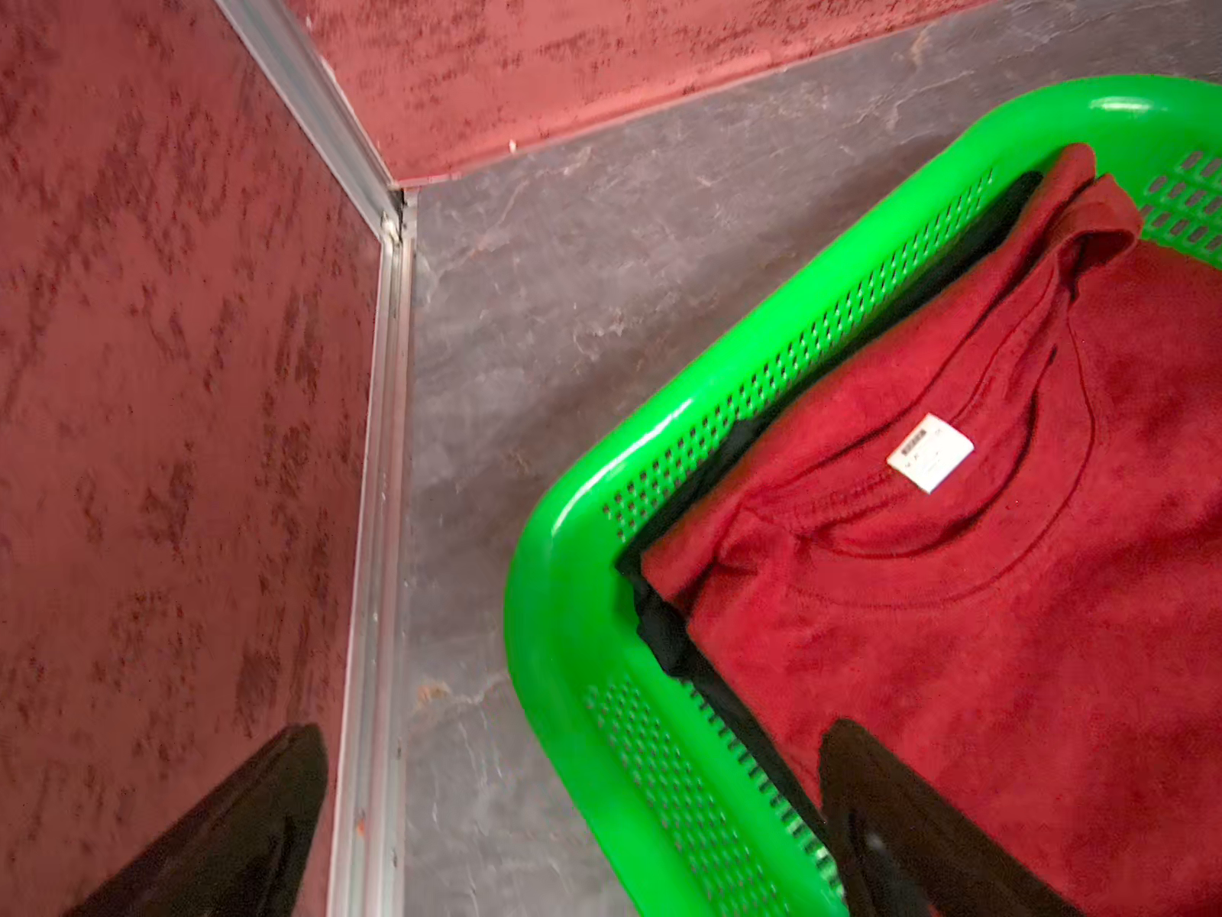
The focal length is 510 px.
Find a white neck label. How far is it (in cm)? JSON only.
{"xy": [929, 453], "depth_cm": 22.0}
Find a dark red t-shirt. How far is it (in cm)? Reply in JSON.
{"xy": [1029, 633], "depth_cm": 19.7}
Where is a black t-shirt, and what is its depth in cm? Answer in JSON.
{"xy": [667, 633], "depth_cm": 23.5}
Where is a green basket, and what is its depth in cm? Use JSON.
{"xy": [556, 633], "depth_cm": 20.2}
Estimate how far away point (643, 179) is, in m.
0.41
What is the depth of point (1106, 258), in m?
0.21
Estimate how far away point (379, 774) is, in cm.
29.6
